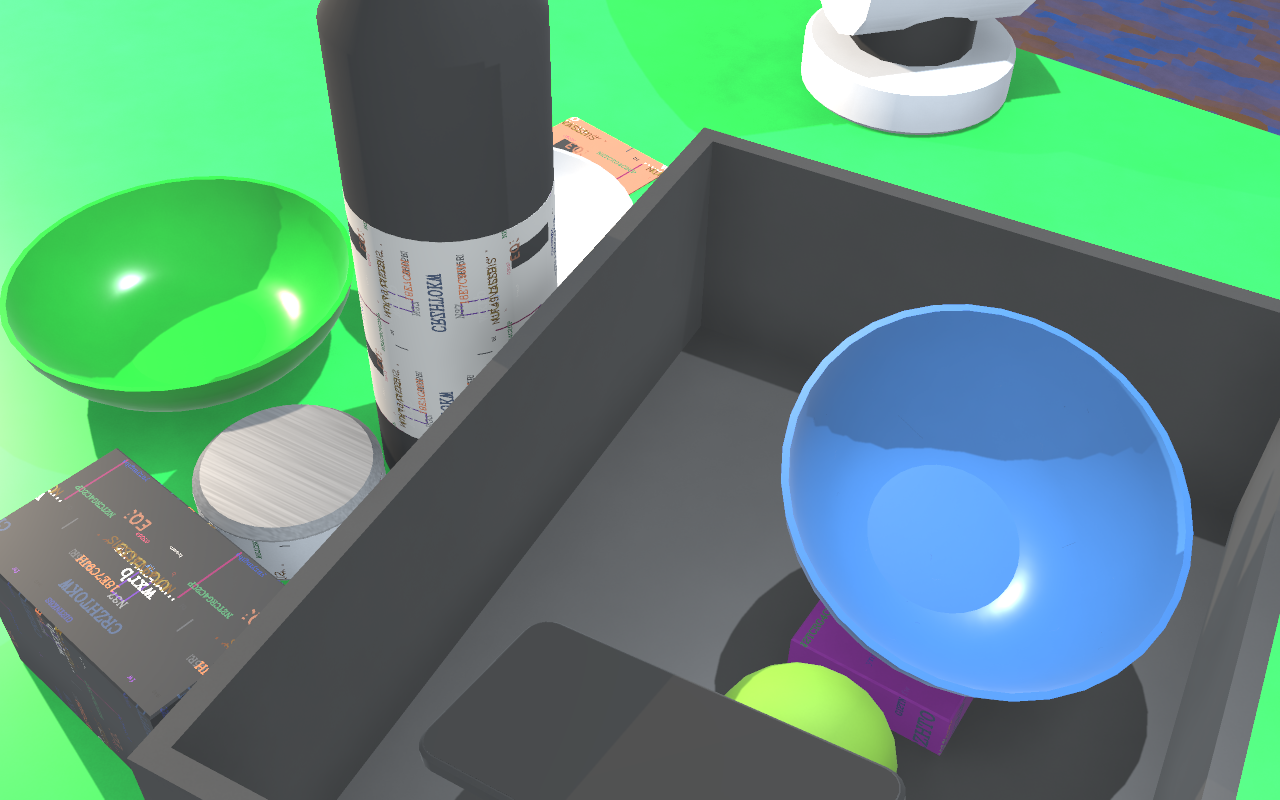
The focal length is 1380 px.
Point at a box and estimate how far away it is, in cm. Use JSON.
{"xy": [122, 596], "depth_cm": 51.5}
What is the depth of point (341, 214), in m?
0.820
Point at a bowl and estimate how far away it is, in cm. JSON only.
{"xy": [986, 503], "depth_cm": 59.6}
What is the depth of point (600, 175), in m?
0.787
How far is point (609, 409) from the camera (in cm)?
66.5
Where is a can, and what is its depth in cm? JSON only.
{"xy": [286, 481], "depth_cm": 61.7}
